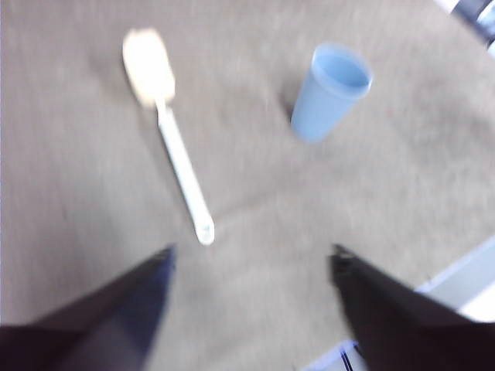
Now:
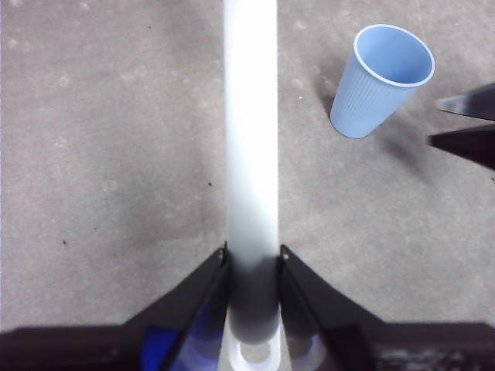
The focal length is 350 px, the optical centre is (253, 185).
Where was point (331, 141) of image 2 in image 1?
[291, 141]
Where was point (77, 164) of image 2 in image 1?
[72, 146]
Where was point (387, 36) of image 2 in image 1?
[337, 58]
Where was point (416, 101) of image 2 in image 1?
[358, 115]
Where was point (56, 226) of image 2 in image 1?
[53, 197]
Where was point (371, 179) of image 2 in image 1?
[323, 173]
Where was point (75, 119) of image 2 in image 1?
[69, 108]
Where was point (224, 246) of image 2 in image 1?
on the gripper
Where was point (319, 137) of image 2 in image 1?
[281, 137]
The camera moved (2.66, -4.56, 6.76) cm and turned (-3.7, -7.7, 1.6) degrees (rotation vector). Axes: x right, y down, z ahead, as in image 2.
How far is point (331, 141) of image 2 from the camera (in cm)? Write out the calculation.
In image 1: (291, 141)
Lens distortion: small
With the camera's turn undone = (291, 141) rotated by (3.7, 7.7, -1.6) degrees = (339, 115)
Shift in y = 115 − 141 = -26 px
Pixels from centre = 115 − 185 = -70 px
Depth = (focal length × move down − pixels from centre × move ahead) ÷ shift = (350 × (-4.56) − (-70) × 6.76) ÷ (-26) = (-1596 − (-473.2)) ÷ (-26) = -1122.8 ÷ (-26) = 43.2 cm
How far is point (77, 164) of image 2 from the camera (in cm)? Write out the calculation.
In image 1: (72, 146)
Lens distortion: small
With the camera's turn undone = (72, 146) rotated by (3.7, 7.7, -1.6) degrees = (126, 130)
Shift in x = 126 − 77 = 49 px
Pixels from centre = 126 − 253 = -127 px
Depth = (focal length × move right − pixels from centre × move ahead) ÷ shift = (350 × 2.66 − (-127) × 6.76) ÷ 49 = (931 − (-858.52)) ÷ 49 = 1789.52 ÷ 49 = 36.5 cm
